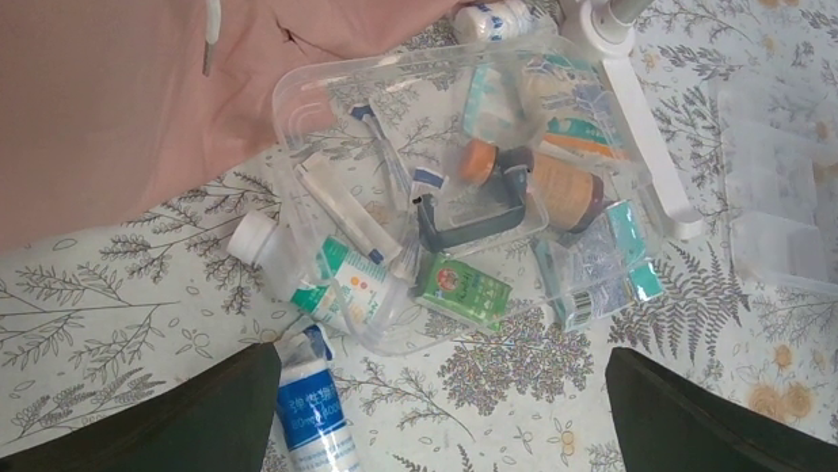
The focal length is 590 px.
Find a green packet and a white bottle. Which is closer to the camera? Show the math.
Green packet: at (464, 293), depth ≈ 37.7 cm
White bottle: at (372, 296), depth ≈ 32.6 cm
Compare the depths: 32.6 < 37.7
Answer: white bottle
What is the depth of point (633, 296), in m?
0.452
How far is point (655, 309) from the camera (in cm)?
46.2
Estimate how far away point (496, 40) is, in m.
0.432
